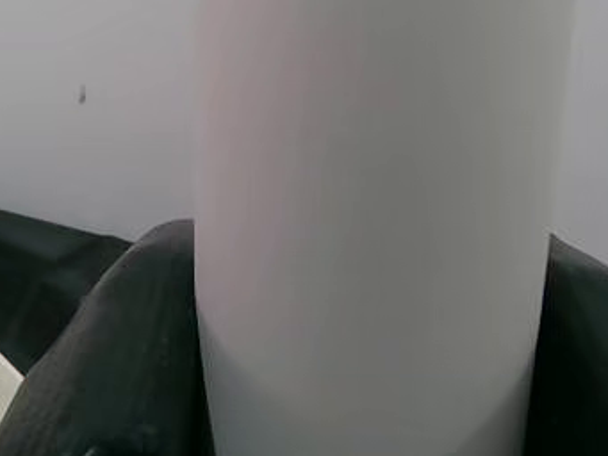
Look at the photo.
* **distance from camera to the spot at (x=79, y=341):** 6.3 cm
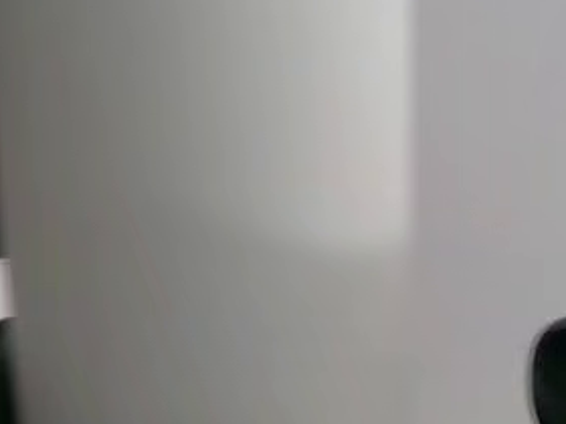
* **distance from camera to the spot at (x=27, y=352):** 6.4 cm
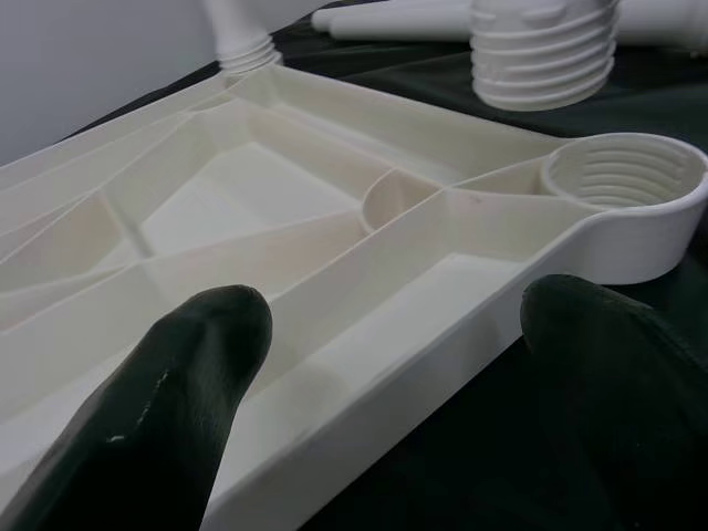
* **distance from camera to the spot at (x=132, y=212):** 27.1 cm
